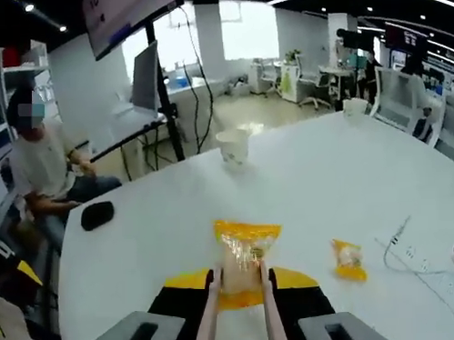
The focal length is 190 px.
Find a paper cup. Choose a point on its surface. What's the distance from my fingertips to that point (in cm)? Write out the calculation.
Where the fingertips would meet: at (258, 257), depth ≈ 12.8 cm
Paper cup: at (233, 141), depth ≈ 41.2 cm
Forward = object depth − fingertip depth = 41.2 − 12.8 = 28.4 cm
Right of the fingertips ≈ -3.0 cm
Down from the fingertips ≈ -13.8 cm
Distance = √(forward² + right² + down²) = √(28.4² + (-3.0)² + (-13.8)²) = 31.7 cm
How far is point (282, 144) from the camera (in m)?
0.552
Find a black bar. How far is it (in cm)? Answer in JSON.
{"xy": [175, 136], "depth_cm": 74.8}
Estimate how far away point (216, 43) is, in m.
3.736
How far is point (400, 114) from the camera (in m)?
1.188
